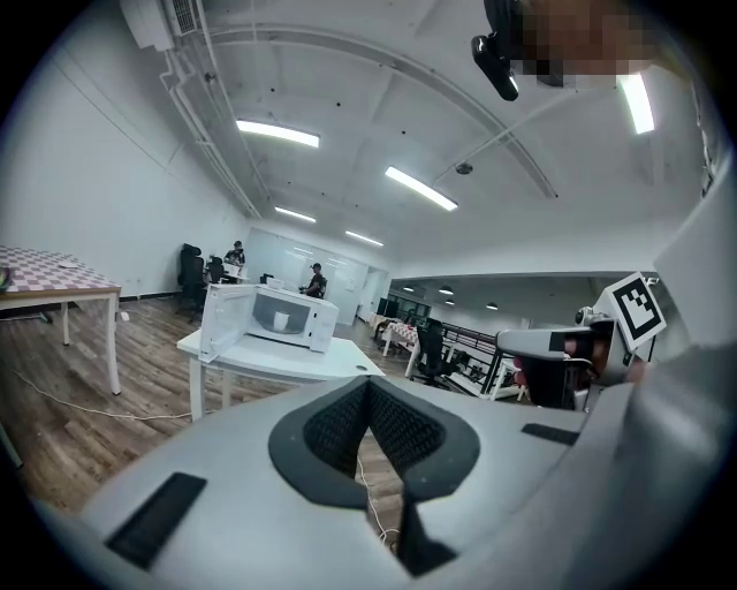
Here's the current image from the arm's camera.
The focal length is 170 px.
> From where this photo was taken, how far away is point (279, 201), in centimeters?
That's 507.9 centimeters.
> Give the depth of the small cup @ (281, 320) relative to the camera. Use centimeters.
About 85.2 centimeters from the camera.
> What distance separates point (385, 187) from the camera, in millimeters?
Roughly 3783 millimeters from the viewpoint.
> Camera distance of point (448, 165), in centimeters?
Point (448, 165) sits about 246.9 centimeters away.
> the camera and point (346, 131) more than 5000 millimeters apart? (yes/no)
No
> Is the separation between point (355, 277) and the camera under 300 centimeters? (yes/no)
No
